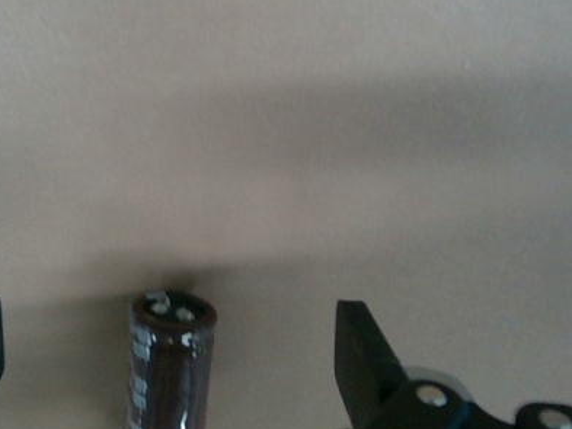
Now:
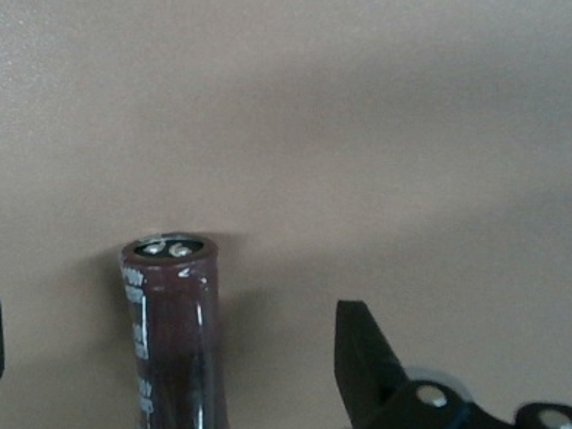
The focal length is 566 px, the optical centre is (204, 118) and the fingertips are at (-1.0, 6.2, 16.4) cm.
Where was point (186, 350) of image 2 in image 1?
[179, 404]
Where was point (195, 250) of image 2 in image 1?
[198, 317]
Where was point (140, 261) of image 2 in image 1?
[150, 322]
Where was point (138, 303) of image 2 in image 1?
[143, 359]
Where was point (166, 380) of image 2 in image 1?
[157, 428]
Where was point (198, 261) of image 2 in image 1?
[200, 329]
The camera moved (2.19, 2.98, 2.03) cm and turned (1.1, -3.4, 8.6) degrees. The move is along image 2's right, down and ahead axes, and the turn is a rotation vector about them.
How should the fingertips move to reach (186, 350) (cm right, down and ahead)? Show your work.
In image 1: (179, 404)
Lens distortion: small
Without the rotation = (179, 404) rotated by (-1.1, 3.4, -8.6) degrees = (257, 416)
Parallax in x = 257 - 186 = 71 px
Pixels from centre = 257 - 204 = 53 px
Depth = (focal length · move right - pixels from centre · move ahead) / parallax = (566 · 2.19 - 53 · 2.03) / 71 = (1239.54 - 107.59) / 71 = 1131.95 / 71 = 15.9 cm
Right of the camera = (x - centre x) · depth / focal length = (186 - 204) · 15.9 / 566 = -0.5 cm
Down from the camera = (y - centre y) · depth / focal length = (350 - 118) · 15.9 / 566 = 6.5 cm
From the fingertips = (right, down, depth) - fingertips = (-0.5, 6.5, 15.9) - (-1.0, 6.2, 16.4) = (0.5, 0.3, -0.5) cm
Between the fingers? yes
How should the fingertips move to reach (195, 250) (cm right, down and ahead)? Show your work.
In image 1: (198, 317)
Lens distortion: small
Without the rotation = (198, 317) rotated by (-1.1, 3.4, -8.6) degrees = (263, 326)
Parallax in y = 326 - 250 = 76 px
Pixels from centre = 326 - 118 = 208 px
Depth = (focal length · move down - pixels from centre · move ahead) / parallax = (566 · 2.98 - 208 · 2.03) / 76 = (1686.68 - 422.24) / 76 = 1264.44 / 76 = 16.6 cm
Right of the camera = (x - centre x) · depth / focal length = (195 - 204) · 16.6 / 566 = -0.3 cm
Down from the camera = (y - centre y) · depth / focal length = (250 - 118) · 16.6 / 566 = 3.9 cm
From the fingertips = (right, down, depth) - fingertips = (-0.3, 3.9, 16.6) - (-1.0, 6.2, 16.4) = (0.7, -2.3, 0.2) cm
Between the fingers? no
